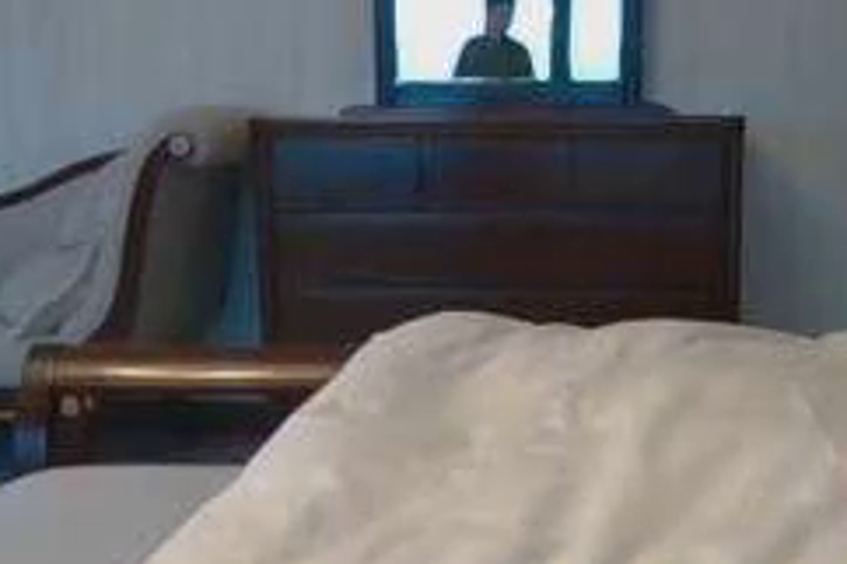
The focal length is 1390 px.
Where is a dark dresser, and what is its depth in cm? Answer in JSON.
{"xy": [596, 218], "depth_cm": 323.9}
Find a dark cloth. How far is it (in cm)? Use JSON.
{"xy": [495, 54], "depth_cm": 361.8}
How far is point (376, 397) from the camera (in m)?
1.345
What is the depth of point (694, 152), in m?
3.202
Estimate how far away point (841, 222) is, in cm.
370.4
